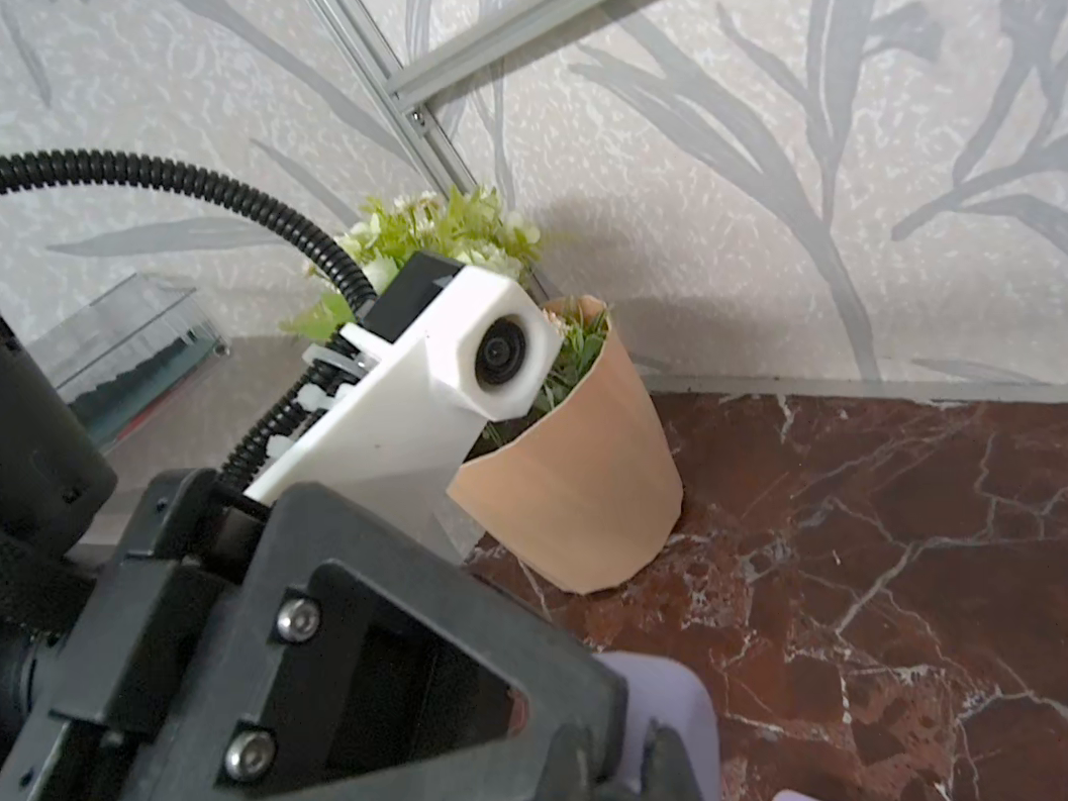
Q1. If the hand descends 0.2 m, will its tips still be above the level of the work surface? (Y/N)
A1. Y

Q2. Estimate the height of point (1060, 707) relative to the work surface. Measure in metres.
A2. 0.000 m

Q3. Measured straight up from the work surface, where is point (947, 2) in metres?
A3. 0.272 m

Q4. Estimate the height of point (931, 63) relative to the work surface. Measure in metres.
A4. 0.241 m

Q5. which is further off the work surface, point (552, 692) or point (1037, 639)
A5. Point (552, 692)

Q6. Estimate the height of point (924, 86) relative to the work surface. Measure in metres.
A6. 0.228 m

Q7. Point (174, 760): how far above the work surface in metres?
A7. 0.352 m

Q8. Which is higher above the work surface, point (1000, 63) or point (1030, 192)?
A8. Point (1000, 63)

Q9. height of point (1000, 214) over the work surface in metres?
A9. 0.128 m

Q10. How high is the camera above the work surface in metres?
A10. 0.416 m

